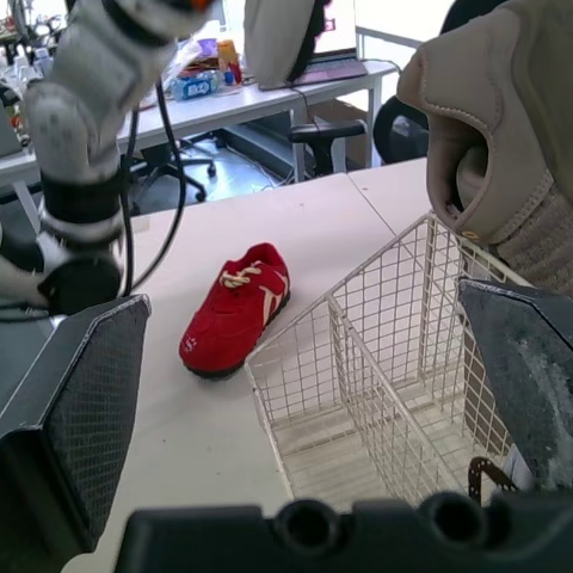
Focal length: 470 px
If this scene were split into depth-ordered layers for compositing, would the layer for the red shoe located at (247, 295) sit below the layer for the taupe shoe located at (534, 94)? Yes
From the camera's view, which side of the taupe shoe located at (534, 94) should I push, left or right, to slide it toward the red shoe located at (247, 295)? Right
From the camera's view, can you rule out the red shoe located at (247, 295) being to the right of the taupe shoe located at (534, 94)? Yes
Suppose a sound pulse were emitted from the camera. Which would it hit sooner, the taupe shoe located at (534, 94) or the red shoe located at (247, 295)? The taupe shoe
